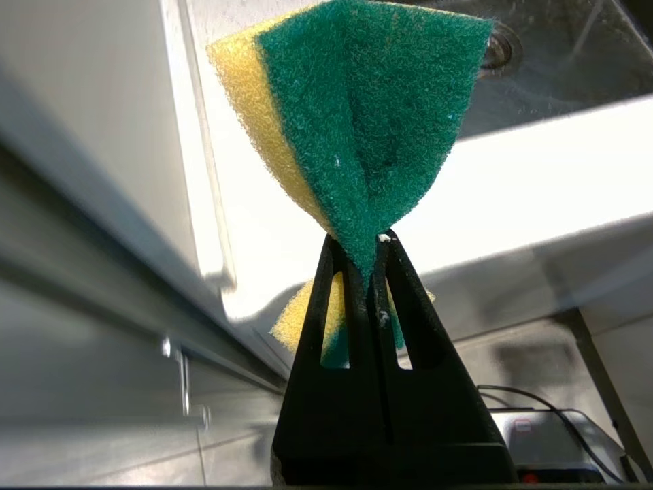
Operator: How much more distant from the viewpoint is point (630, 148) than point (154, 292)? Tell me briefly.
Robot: Roughly 6.7 centimetres farther from the camera.
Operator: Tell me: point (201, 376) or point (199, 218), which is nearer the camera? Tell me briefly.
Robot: Point (199, 218) is in front.
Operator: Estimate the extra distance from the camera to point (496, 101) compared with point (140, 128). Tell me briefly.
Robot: Approximately 42.3 centimetres.
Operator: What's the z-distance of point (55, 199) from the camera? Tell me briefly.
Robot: Point (55, 199) sits about 17.0 centimetres away.
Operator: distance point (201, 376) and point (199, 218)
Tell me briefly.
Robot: roughly 16.9 centimetres
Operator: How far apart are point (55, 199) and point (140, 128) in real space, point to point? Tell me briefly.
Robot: I'd say 6.6 centimetres.
